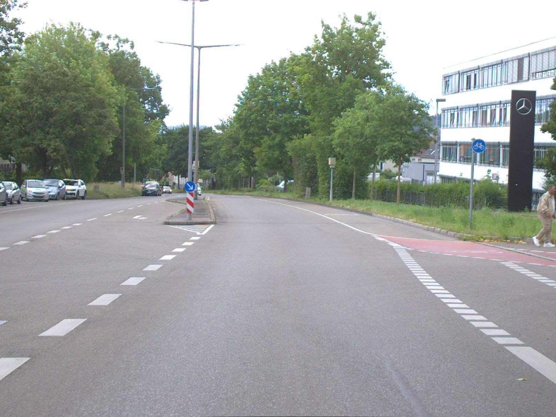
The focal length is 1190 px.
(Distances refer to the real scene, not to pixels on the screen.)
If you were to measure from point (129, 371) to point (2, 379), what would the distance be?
1021 millimetres

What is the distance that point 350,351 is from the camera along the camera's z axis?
1072cm

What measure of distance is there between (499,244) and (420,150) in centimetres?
2892

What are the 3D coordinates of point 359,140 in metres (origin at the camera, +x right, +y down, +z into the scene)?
(4.63, -3.85, 67.76)

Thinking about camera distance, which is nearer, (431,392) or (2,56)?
(431,392)

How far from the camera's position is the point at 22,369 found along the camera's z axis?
950 centimetres

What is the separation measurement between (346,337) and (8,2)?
47747mm

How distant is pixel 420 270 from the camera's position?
69.9 ft

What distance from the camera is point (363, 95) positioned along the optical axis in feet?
262

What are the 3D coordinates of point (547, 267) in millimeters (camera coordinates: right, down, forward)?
(5096, 1110, 22472)

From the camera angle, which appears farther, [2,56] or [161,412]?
[2,56]

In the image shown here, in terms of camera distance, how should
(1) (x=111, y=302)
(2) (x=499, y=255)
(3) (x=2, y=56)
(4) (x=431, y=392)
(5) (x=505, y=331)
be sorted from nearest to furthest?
(4) (x=431, y=392) < (5) (x=505, y=331) < (1) (x=111, y=302) < (2) (x=499, y=255) < (3) (x=2, y=56)

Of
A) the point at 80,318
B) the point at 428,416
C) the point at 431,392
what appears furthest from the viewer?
the point at 80,318

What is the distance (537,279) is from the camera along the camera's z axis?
19.4 meters

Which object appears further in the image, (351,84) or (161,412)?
(351,84)

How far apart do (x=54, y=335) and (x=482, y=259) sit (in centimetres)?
1488

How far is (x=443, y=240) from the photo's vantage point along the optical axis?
32.4 m

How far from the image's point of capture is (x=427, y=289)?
17248mm

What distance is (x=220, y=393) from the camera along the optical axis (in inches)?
335

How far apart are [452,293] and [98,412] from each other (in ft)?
31.5

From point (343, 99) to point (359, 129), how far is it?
534 inches

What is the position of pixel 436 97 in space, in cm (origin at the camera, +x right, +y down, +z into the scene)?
(782, -542, 5869)

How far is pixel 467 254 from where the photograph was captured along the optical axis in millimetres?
26311
